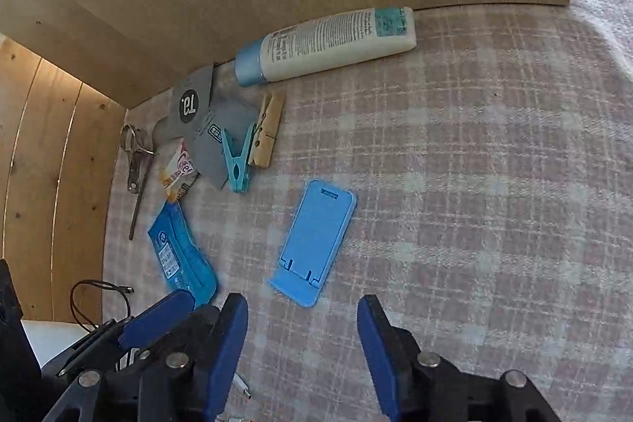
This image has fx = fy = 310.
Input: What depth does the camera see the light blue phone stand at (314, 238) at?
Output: approx. 0.187 m
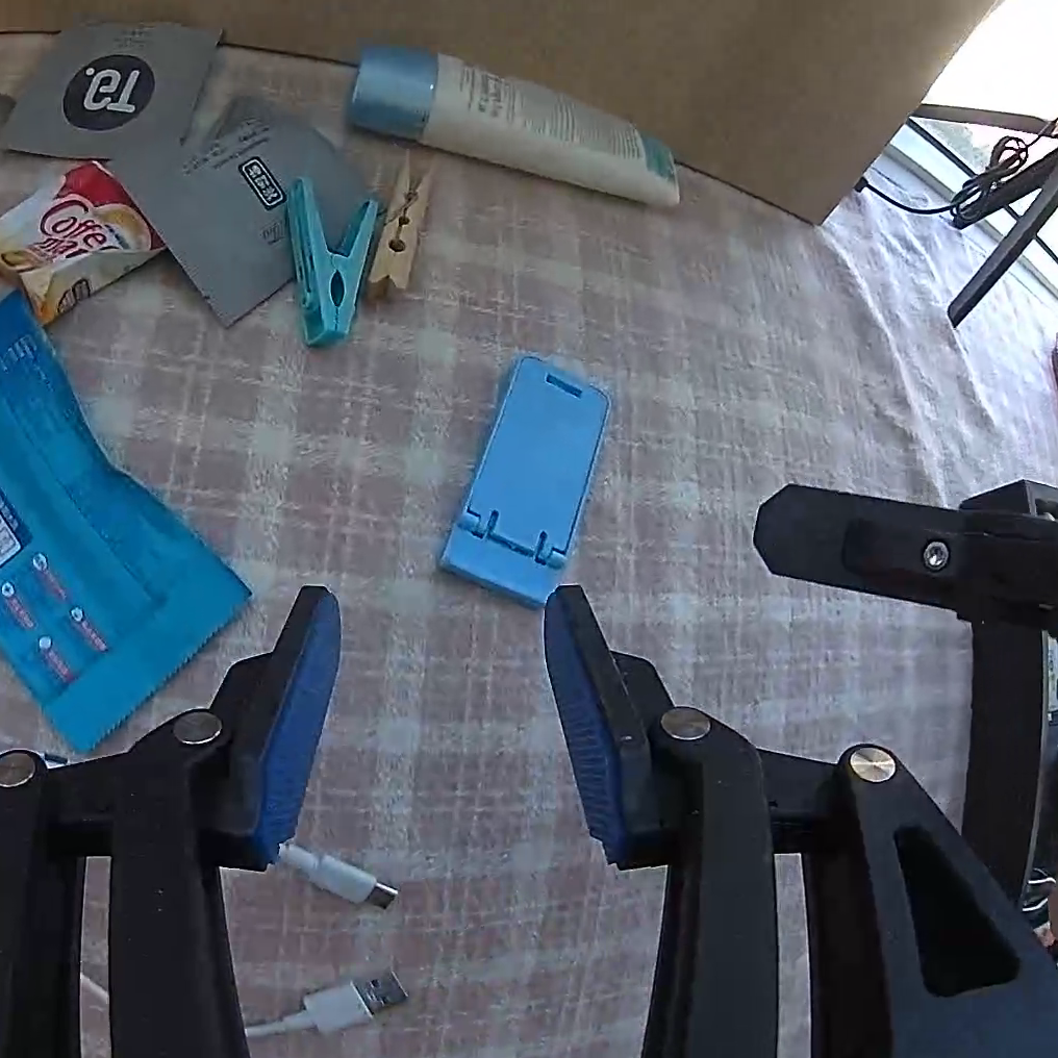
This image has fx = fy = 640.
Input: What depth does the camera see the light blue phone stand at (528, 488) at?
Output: approx. 0.182 m
